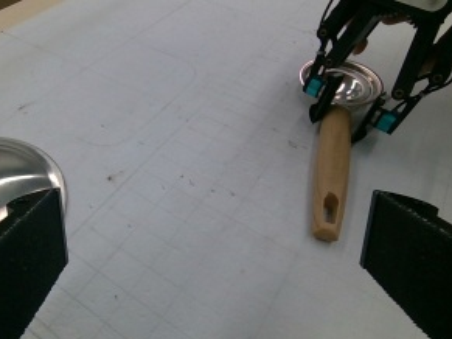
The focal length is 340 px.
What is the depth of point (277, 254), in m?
0.21
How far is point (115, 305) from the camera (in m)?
0.19
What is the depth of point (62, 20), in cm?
39.8
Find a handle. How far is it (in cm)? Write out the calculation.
Location: (334, 145)
Edge pixels: (316, 172), (347, 175)
Size in the image = √((347 - 316)² + (175 - 172)²) = 31 px
True size ≈ 2.1 cm
Distance = focal length · true size / size in the image = 340 · 2.1 / 31 = 23.0 cm
